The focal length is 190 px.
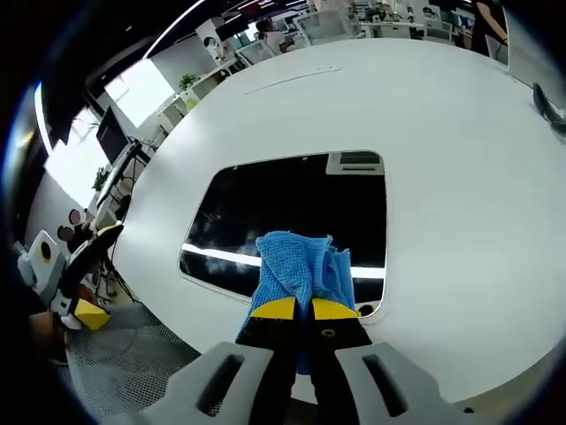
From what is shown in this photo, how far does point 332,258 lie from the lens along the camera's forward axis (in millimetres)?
113

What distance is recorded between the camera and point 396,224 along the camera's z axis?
0.137 metres

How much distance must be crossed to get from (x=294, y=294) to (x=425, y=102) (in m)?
0.328

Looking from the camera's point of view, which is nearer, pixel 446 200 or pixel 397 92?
pixel 446 200

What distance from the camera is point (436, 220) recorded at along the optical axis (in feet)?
0.407

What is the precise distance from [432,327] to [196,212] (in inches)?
11.84

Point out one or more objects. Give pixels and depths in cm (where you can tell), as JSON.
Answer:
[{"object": "blue cleaning cloth", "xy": [301, 265], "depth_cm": 11.2}, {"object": "table", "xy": [459, 159]}, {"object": "dark rectangular mirror", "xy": [292, 212]}]

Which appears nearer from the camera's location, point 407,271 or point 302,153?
point 407,271

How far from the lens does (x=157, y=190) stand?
36.6 centimetres

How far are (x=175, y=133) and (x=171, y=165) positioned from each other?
36.2 cm

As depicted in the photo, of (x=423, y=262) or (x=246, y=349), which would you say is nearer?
(x=246, y=349)

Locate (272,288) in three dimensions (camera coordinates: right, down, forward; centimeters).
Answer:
(-1.3, 4.9, 11.7)

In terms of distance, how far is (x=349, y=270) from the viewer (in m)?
0.118

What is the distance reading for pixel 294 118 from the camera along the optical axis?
281 millimetres

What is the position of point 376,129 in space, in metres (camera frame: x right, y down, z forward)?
(0.107, -0.109, 0.202)

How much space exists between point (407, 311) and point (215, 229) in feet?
0.684

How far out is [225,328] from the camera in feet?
0.470

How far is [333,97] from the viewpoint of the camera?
281mm
